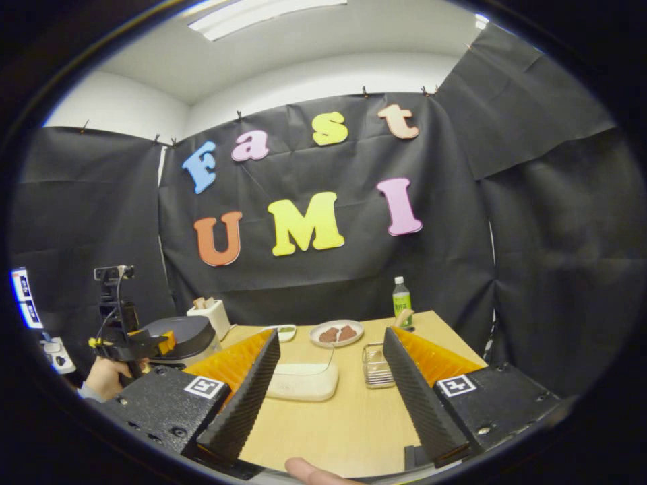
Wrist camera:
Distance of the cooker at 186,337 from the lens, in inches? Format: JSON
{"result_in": 15.1}
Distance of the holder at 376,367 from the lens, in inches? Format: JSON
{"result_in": 15.4}
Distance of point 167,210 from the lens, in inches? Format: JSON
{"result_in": 42.7}
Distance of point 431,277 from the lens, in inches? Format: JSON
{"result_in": 35.7}
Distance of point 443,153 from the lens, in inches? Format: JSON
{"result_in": 36.1}
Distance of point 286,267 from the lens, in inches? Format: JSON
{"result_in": 39.7}
